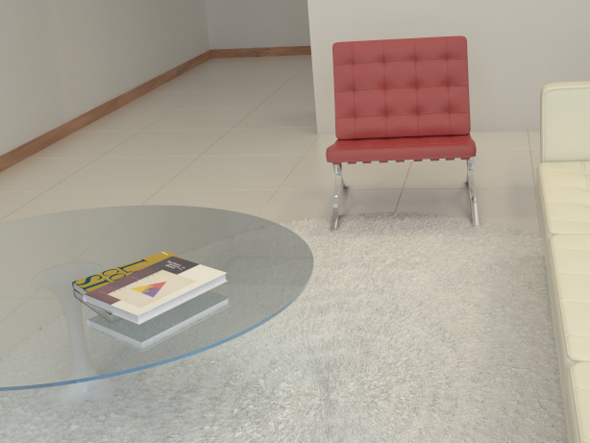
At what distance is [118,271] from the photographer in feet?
8.86

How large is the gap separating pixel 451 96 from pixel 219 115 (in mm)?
2740

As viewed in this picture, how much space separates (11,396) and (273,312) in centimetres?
105

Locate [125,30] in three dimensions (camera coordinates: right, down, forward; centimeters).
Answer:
(-146, -165, 729)

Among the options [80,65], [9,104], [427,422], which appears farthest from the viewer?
[80,65]

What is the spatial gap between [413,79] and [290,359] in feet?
6.20

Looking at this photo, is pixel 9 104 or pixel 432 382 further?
pixel 9 104

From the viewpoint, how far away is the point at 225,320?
238 centimetres

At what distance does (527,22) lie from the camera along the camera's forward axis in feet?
17.1

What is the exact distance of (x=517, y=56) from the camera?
531cm

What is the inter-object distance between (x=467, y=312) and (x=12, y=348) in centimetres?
160

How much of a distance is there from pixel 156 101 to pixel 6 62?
1.87 metres

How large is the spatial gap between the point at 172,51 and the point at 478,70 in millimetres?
3838

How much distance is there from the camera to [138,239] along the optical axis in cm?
303

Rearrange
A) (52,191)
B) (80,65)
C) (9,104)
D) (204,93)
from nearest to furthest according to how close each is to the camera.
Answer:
(52,191), (9,104), (80,65), (204,93)

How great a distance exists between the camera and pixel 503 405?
2.58 meters

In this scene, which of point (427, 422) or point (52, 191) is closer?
point (427, 422)

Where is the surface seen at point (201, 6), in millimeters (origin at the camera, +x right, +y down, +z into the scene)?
(-1015, -2321, 9075)

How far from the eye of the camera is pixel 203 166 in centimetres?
530

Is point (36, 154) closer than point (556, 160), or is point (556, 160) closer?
point (556, 160)

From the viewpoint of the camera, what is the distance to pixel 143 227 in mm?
3142

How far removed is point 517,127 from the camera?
5.48 metres

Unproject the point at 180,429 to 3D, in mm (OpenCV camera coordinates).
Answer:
(-339, 612, 2634)
